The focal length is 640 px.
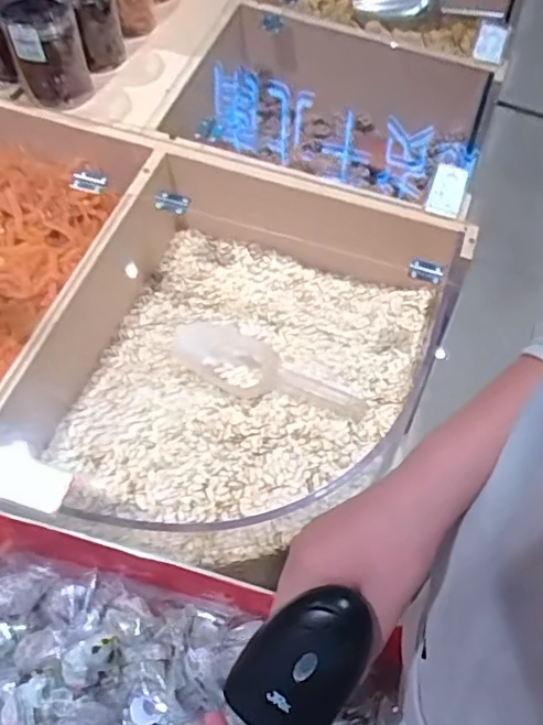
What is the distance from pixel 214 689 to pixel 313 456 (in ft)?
0.948

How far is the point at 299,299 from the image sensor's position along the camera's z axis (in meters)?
0.896

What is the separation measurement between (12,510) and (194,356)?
1.070 ft

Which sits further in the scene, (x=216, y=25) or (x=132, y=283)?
(x=216, y=25)

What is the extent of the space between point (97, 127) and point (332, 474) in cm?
53.4

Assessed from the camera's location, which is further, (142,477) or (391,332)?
(391,332)

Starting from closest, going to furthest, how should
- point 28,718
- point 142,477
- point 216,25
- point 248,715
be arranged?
point 248,715 → point 28,718 → point 142,477 → point 216,25

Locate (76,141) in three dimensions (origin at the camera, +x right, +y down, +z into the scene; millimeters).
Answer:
(-235, -264, 892)

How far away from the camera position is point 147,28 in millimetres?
1028

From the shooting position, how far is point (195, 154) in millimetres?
872

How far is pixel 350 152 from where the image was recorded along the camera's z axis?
1080 millimetres

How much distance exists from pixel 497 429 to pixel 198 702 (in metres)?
0.370

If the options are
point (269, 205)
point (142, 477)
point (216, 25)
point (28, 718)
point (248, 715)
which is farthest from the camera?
point (216, 25)

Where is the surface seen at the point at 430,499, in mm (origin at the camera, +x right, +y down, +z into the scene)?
(94, 82, 364)

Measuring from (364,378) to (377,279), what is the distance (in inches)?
6.78

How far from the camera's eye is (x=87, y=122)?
90.1 centimetres

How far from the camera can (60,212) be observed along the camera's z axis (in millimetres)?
903

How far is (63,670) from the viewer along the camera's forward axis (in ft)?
1.709

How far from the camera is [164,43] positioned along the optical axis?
101.2cm

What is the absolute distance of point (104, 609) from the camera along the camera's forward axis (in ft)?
1.908

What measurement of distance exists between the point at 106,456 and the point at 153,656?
255 millimetres

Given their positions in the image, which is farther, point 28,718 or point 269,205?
point 269,205

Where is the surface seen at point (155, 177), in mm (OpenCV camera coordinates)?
(-132, -211, 838)
